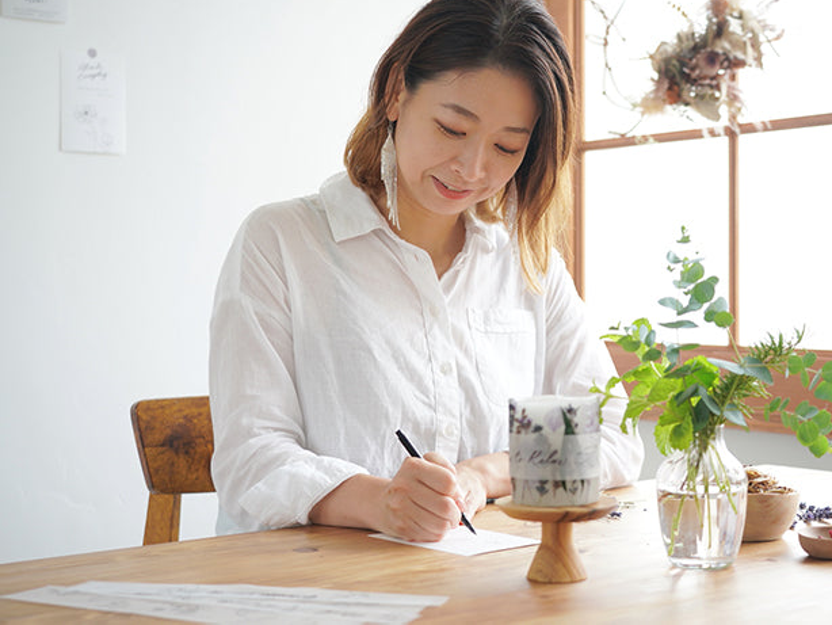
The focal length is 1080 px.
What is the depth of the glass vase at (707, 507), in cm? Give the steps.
Edges: (720, 426), (720, 569)
Actual span: about 15.6 cm
Span in pixels = 569 - 426 = 143 px
Distance from the camera = focal length * actual span / span in pixels = 1080 * 15.6 / 143 = 117.8 cm
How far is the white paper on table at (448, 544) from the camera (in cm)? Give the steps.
Edges: (371, 534), (538, 542)
Actual span: about 20.3 cm
Span in pixels = sqrt((538 - 371)^2 + (542 - 534)^2) = 167 px
Distance from the camera = focal length * actual span / span in pixels = 1080 * 20.3 / 167 = 131.3 cm
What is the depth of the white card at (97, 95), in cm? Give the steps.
Edges: (92, 47), (91, 154)
Actual span: about 27.2 cm
Span in pixels = sqrt((92 - 91)^2 + (154 - 47)^2) = 107 px
Distance from the camera = focal length * actual span / span in pixels = 1080 * 27.2 / 107 = 274.5 cm
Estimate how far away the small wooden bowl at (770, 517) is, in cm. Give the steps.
Edges: (745, 515), (796, 515)
Actual span: about 6.2 cm
Span in pixels = 796 - 745 = 51 px
Distance from the camera = focal length * actual span / span in pixels = 1080 * 6.2 / 51 = 131.3 cm
